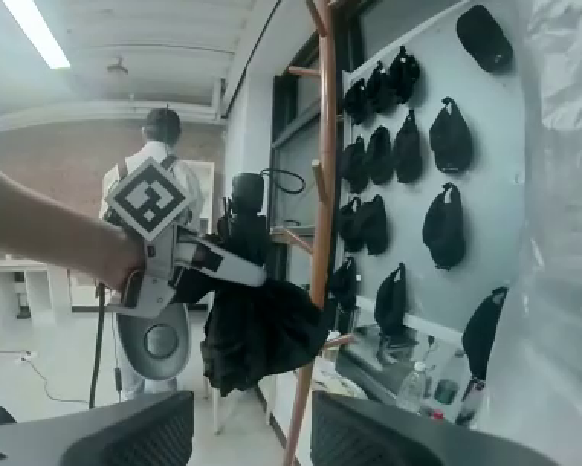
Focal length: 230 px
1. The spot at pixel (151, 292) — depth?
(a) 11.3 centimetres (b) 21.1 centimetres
b
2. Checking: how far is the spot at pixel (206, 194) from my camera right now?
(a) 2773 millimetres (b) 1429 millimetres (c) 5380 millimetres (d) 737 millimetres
a
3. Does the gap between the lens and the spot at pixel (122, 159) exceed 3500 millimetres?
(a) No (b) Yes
a
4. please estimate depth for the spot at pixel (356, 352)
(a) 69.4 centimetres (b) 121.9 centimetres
b
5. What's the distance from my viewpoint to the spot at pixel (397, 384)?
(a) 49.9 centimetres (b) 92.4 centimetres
b
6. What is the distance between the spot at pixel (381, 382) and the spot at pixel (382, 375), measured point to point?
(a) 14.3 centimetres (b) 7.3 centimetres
b
